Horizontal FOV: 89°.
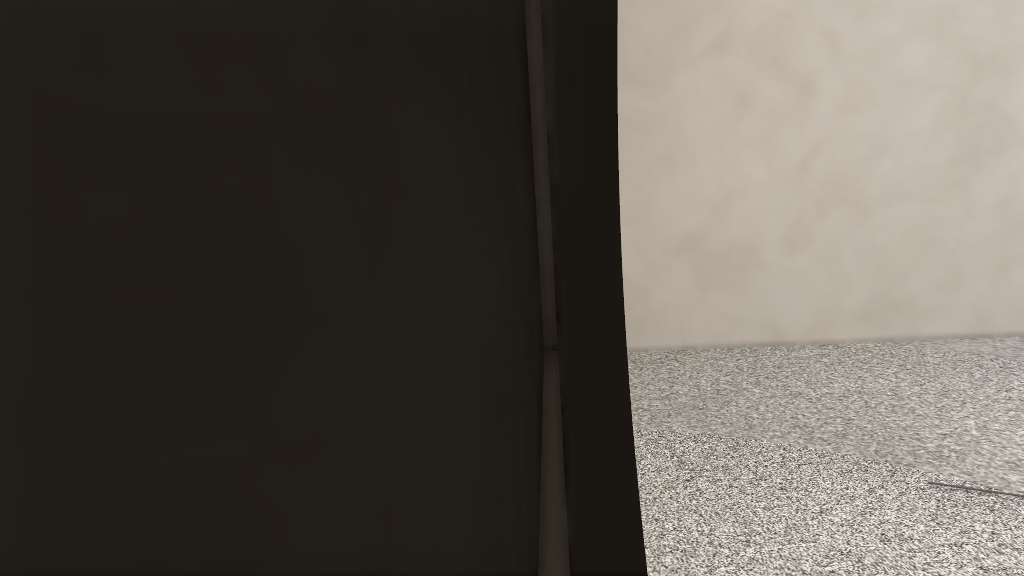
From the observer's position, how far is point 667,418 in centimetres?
215.0

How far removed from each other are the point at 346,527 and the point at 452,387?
0.198 metres

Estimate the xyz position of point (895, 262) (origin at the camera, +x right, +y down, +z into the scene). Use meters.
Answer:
(2.026, -0.135, 2.785)

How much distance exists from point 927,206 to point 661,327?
4.835 feet

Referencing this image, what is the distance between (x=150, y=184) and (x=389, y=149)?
6.48 inches

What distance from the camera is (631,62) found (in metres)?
2.676

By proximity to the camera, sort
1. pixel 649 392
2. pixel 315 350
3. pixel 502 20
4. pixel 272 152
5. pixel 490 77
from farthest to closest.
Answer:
pixel 649 392 → pixel 502 20 → pixel 490 77 → pixel 315 350 → pixel 272 152

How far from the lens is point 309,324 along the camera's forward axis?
166mm

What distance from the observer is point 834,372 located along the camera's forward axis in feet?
8.212

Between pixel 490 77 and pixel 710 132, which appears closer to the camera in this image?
pixel 490 77

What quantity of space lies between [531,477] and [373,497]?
44.04 inches

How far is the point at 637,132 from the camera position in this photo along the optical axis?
107.96 inches

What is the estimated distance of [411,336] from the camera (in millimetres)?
282

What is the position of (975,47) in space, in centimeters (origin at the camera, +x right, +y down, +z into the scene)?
(224.9, -116.7, 255.8)

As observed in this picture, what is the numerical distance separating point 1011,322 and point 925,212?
30.70 inches

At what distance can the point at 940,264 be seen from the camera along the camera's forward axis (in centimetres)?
277.1

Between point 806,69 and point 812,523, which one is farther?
point 806,69

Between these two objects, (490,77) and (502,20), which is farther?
(502,20)

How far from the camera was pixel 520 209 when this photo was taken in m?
1.379

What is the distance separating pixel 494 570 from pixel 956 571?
1.354 m

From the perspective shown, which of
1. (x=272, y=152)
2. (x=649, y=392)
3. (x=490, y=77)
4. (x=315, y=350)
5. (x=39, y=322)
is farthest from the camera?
(x=649, y=392)

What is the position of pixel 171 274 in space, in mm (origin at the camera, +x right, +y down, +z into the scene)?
(-69, -3, 107)

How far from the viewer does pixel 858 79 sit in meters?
2.621
